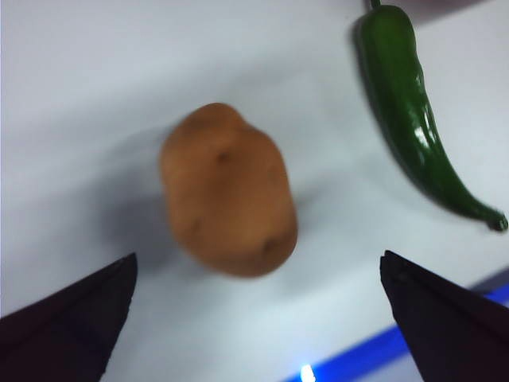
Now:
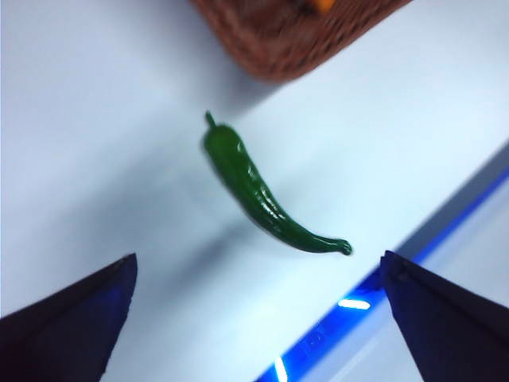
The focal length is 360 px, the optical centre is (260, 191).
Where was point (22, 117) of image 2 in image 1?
out of view
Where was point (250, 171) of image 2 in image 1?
[417, 79]
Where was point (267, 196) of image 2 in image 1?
[424, 121]
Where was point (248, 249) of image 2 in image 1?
[369, 185]
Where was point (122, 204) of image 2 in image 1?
[232, 82]
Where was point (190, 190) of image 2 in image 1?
[317, 90]
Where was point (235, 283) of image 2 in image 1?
[344, 222]
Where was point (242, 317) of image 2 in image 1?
[342, 265]
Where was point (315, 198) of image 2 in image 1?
[470, 146]
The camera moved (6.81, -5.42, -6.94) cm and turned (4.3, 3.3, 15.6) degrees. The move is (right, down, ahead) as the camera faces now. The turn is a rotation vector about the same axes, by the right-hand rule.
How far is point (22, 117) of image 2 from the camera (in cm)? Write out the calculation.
Same point in image 1: out of view, so can't triangulate
Depth by eye ≈ 30.6 cm
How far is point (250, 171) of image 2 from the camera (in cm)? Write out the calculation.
Same point in image 1: (417, 79)
Lens distortion: small
Corrected for the turn = (417, 79) rotated by (-4.3, -3.3, -15.6) degrees = (359, 76)
Parallax in x = 359 - 250 = 109 px
Pixels from centre = 359 - 260 = 99 px
Depth = (focal length · move right - pixels from centre · move ahead) / parallax = (360 · 6.81 - 99 · (-6.94)) / 109 = (2451.6 - (-687.06)) / 109 = 3138.66 / 109 = 28.8 cm
